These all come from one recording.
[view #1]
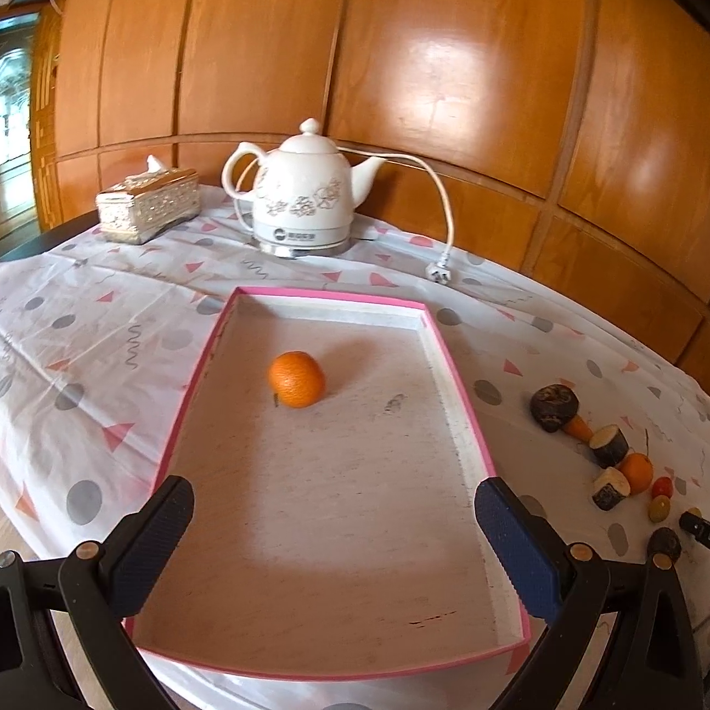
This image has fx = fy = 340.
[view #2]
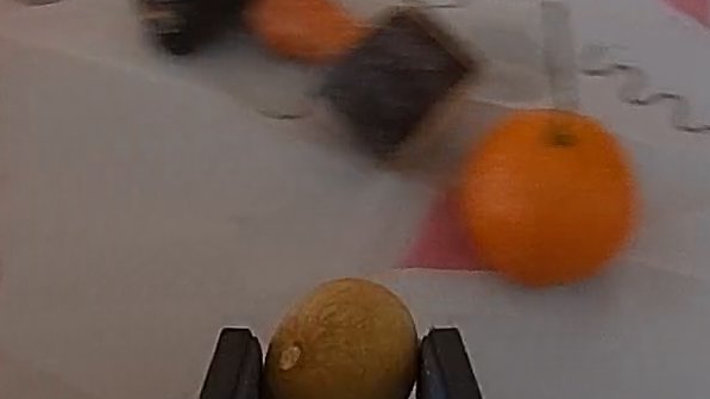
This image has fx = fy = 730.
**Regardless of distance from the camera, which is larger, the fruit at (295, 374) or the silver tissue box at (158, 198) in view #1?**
the silver tissue box

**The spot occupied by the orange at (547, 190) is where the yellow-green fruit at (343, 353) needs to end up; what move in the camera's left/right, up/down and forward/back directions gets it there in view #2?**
4.3 cm right / 2.3 cm up / 3.6 cm forward

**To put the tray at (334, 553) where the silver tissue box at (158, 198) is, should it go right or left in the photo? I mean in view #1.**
left

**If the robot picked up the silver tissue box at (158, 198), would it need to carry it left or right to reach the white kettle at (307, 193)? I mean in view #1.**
right

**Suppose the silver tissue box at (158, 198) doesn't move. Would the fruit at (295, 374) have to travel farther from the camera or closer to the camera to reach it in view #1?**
farther

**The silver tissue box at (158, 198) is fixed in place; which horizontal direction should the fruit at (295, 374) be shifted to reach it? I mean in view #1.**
left

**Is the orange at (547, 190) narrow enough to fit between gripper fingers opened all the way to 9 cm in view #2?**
yes

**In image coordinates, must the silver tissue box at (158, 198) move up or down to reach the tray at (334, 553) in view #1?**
down

